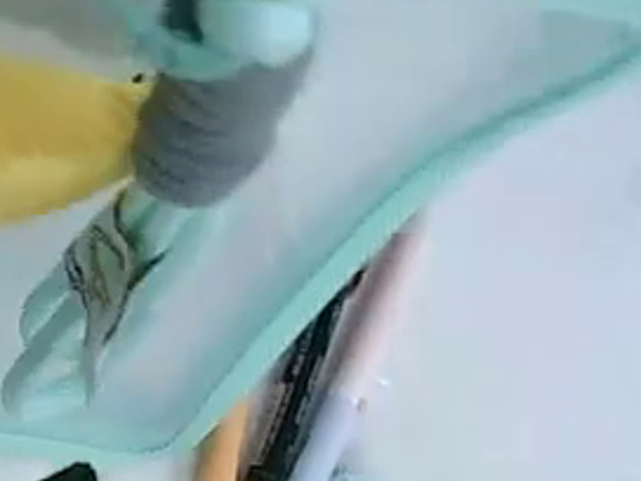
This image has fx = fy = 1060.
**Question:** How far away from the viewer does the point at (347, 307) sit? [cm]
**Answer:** 35.2 cm

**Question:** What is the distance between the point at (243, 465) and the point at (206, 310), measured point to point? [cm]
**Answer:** 9.4 cm

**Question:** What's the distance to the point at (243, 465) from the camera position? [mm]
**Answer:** 314 mm

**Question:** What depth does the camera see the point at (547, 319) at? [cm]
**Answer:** 38.7 cm

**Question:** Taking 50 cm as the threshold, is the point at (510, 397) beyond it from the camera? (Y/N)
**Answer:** N

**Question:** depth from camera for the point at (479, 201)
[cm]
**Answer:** 39.4 cm

